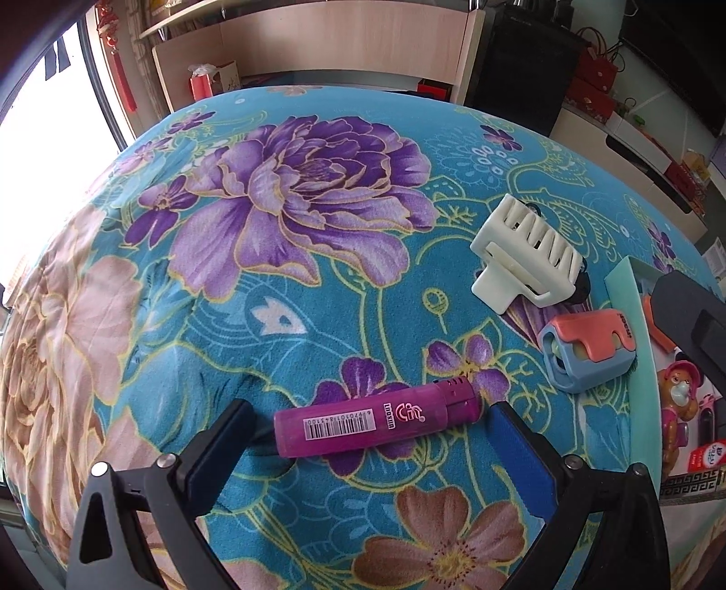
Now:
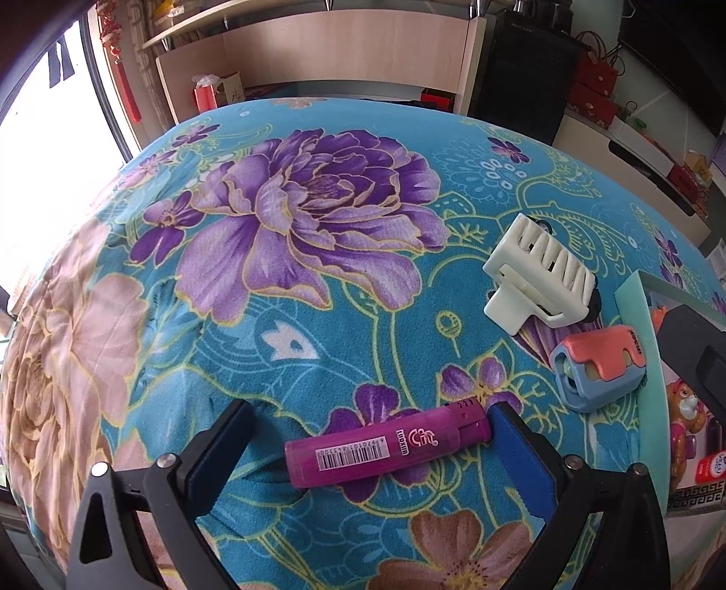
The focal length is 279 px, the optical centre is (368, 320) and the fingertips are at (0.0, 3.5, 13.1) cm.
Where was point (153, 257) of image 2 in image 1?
[147, 239]
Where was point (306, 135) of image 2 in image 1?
[300, 121]
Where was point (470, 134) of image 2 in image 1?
[463, 121]
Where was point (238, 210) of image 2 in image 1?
[231, 193]
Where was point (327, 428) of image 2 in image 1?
[313, 400]
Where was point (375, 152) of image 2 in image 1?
[368, 137]
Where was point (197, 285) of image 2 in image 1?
[190, 264]
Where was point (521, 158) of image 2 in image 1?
[513, 145]
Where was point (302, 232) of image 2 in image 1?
[293, 212]
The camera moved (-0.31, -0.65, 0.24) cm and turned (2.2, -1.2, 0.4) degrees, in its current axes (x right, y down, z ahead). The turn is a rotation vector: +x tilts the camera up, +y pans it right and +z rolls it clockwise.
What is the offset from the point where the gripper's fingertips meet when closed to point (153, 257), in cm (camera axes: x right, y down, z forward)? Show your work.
Same point in image 1: (147, 239)
Lens distortion: too large to triangulate
Depth ≈ 14.8 cm
Right of the camera ≈ -15.0 cm
Down from the camera ≈ -4.4 cm
From the fingertips = (right, down, depth) − fingertips = (-15.0, -4.4, 14.8) − (0.0, 3.5, 13.1) = (-15.0, -7.9, 1.7) cm
Is that point where the fingertips would close? no
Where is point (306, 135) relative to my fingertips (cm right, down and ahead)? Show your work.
Same point in image 1: (300, 121)
Lens distortion: too large to triangulate
Depth ≈ 22.1 cm
Right of the camera ≈ -5.9 cm
Down from the camera ≈ -17.8 cm
From the fingertips = (right, down, depth) − fingertips = (-5.9, -17.8, 22.1) − (0.0, 3.5, 13.1) = (-5.9, -21.3, 9.0) cm
Is that point where the fingertips would close? no
